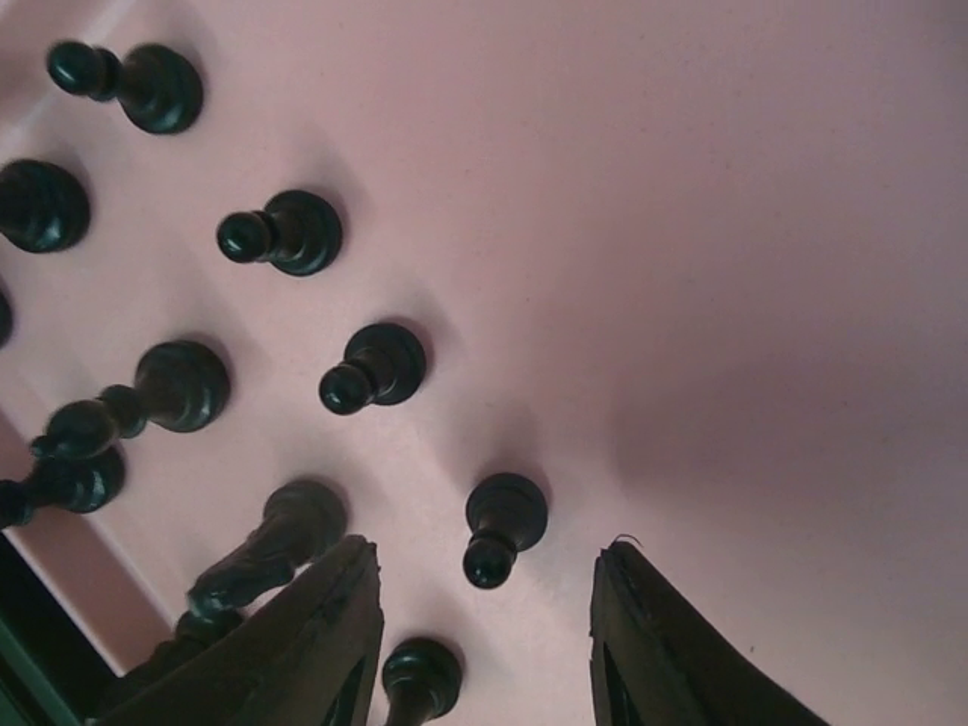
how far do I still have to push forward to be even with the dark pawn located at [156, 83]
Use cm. Around 4.2 cm to go.
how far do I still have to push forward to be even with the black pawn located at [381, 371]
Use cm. Around 2.1 cm to go.
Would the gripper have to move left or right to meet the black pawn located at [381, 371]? Pretty sure it's left.
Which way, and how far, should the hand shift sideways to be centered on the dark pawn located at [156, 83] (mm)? My estimate is 60 mm to the left.
